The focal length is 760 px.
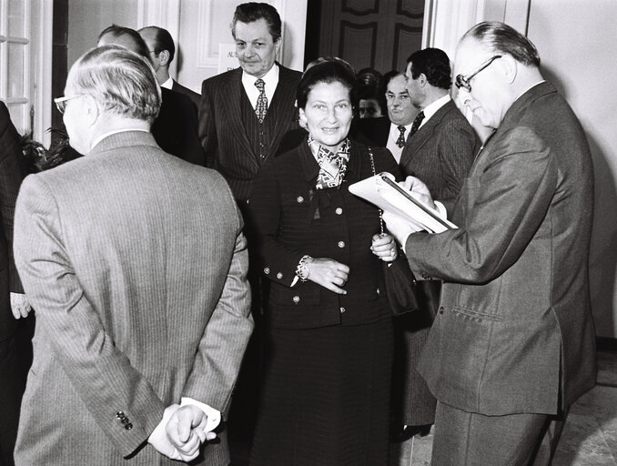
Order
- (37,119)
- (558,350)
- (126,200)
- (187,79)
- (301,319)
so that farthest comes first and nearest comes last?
(187,79) → (37,119) → (301,319) → (558,350) → (126,200)

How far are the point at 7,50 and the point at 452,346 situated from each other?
3.45m

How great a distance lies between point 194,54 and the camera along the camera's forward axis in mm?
5922

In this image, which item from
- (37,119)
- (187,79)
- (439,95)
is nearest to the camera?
(439,95)

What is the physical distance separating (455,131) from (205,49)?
283 centimetres

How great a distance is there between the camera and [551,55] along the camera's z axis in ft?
17.1

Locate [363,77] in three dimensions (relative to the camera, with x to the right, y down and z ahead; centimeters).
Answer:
(39, -110, 539)

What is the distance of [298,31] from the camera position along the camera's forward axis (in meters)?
5.94

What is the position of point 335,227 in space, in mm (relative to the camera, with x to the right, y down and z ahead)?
(97, -18, 2752)

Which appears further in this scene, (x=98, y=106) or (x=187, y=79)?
(x=187, y=79)

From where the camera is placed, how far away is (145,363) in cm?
176

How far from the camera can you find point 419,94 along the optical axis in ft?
13.4

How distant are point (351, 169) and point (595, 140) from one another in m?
3.10

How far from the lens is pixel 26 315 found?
296 cm

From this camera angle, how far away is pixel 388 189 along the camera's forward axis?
7.34ft

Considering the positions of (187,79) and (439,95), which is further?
(187,79)

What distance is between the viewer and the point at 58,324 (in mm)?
1622

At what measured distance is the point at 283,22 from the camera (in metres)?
5.92

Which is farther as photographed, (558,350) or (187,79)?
(187,79)

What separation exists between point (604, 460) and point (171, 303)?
2846 millimetres

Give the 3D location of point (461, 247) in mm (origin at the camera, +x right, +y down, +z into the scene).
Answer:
(423, 39, 2096)

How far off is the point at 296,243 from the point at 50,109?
3074 millimetres

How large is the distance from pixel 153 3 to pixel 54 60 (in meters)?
0.87
